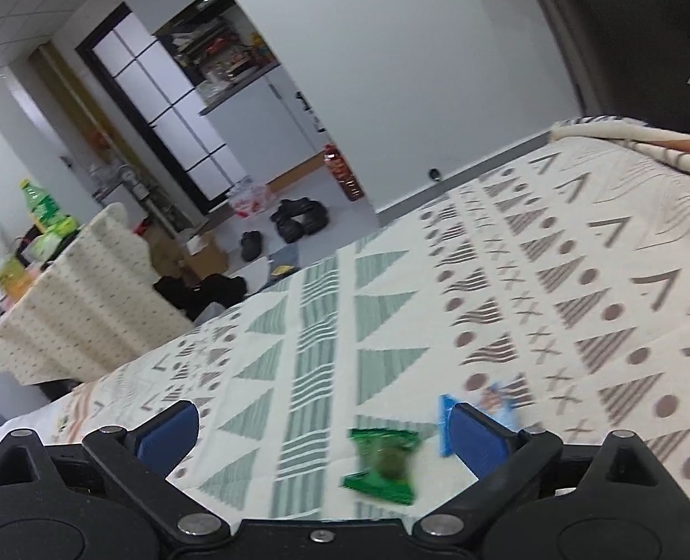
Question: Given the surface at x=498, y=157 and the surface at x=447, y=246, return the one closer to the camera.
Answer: the surface at x=447, y=246

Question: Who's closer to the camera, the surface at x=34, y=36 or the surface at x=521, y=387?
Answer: the surface at x=521, y=387

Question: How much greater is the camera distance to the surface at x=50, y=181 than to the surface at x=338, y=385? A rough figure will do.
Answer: about 4 ft

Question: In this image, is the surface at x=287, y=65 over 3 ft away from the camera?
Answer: yep

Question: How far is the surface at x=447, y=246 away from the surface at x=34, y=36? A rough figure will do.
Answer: about 11 ft

